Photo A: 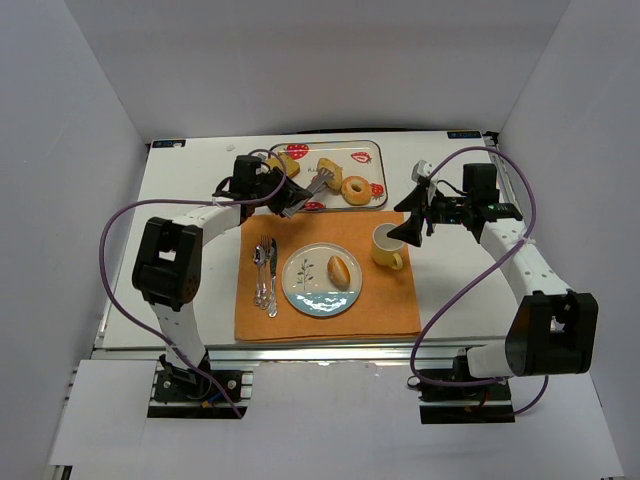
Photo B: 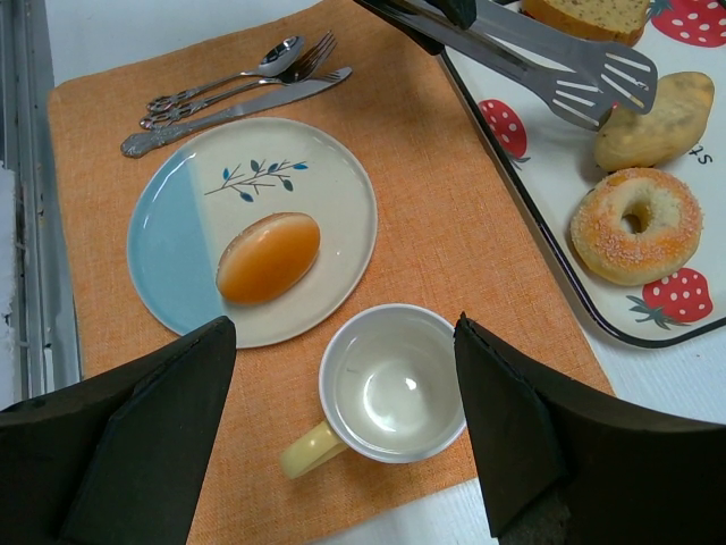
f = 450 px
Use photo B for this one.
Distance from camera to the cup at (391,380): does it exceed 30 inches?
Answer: no
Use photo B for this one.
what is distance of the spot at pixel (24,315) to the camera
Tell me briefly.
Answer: Somewhere near 14.9 inches.
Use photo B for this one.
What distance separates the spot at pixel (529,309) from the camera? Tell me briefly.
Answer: About 12.8 inches.
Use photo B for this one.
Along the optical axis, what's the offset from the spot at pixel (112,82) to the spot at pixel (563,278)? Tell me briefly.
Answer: -3.4 inches, approximately.
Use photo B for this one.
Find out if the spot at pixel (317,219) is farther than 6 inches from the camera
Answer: yes
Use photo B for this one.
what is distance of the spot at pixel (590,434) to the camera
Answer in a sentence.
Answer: Its depth is about 2.6 inches.
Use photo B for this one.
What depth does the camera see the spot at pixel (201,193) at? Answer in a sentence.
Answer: It's 15.1 inches away.
